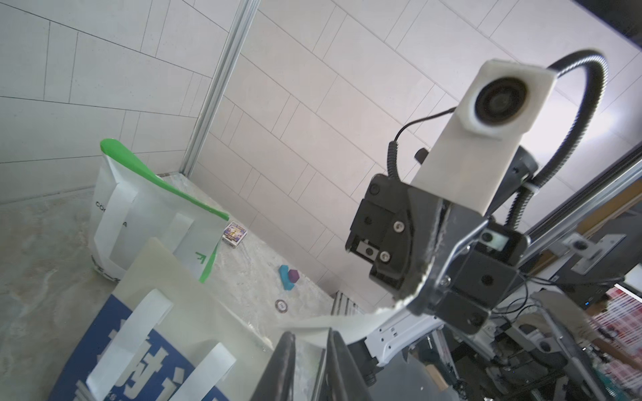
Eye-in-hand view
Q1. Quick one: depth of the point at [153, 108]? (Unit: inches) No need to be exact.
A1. 23 inches from the camera.

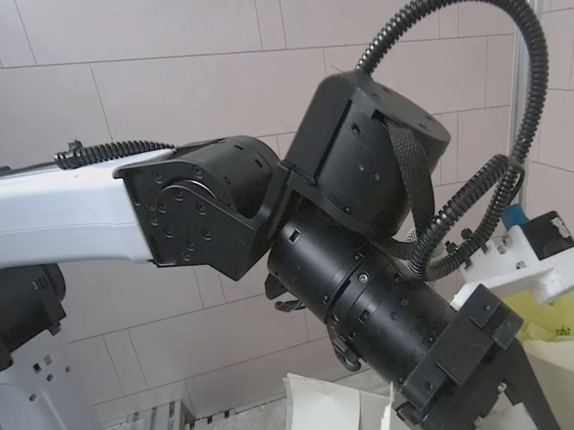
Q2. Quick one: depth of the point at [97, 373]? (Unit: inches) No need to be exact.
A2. 32 inches from the camera.

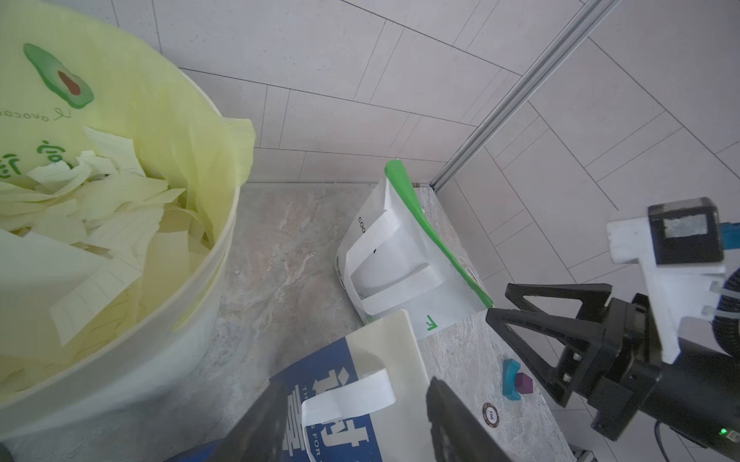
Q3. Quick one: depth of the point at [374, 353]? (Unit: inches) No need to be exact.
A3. 9 inches from the camera.

